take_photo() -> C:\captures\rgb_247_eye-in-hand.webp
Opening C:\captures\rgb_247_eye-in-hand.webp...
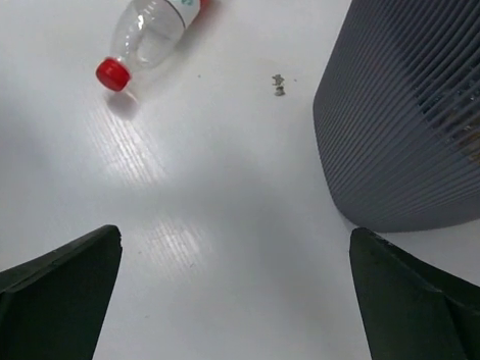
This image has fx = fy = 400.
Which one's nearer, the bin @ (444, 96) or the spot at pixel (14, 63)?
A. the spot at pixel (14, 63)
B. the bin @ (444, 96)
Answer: B.
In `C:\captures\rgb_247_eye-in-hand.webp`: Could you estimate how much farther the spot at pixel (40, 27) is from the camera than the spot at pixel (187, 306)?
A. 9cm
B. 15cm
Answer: A.
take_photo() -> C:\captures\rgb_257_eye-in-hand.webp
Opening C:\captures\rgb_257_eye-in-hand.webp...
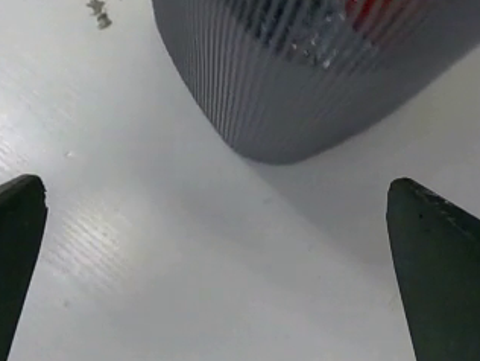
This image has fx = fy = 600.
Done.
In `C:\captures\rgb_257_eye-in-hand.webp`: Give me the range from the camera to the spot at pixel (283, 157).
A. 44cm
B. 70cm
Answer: A.
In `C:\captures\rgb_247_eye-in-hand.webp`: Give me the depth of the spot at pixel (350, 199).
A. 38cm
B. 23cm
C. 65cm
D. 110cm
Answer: A.
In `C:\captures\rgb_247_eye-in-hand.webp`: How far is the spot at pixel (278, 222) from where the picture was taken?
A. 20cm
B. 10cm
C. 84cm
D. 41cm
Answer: D.
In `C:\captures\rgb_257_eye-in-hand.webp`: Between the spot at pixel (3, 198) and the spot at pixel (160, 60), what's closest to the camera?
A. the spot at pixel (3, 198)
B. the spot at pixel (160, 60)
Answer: A.
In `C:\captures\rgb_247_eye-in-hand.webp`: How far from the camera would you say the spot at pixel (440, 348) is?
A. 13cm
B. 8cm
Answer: B.
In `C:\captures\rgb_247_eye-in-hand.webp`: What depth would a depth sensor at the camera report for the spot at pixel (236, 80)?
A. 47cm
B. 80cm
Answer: A.
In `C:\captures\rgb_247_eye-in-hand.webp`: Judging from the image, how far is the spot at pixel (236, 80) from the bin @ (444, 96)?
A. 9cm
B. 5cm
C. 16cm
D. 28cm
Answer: D.
